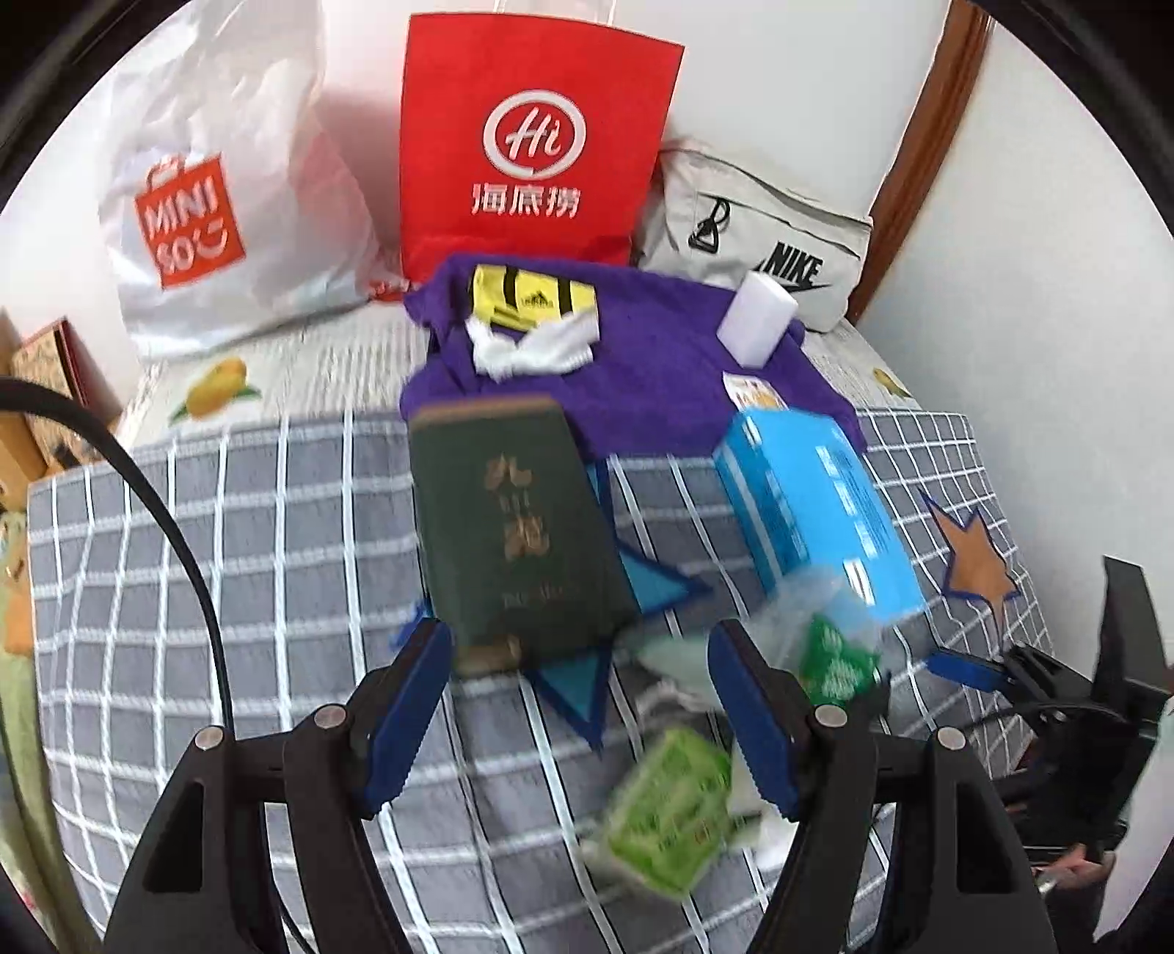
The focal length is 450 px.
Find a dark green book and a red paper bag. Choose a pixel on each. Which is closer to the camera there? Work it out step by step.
Dark green book: pixel (514, 522), depth ≈ 18.2 cm
Red paper bag: pixel (536, 147), depth ≈ 28.9 cm
Comparison: 18.2 < 28.9
Answer: dark green book
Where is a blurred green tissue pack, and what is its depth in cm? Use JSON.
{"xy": [668, 808], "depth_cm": 15.8}
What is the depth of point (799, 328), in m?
0.397
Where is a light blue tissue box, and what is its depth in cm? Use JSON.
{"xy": [815, 507], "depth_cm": 23.2}
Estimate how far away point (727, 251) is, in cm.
39.5
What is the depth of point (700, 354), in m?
0.384
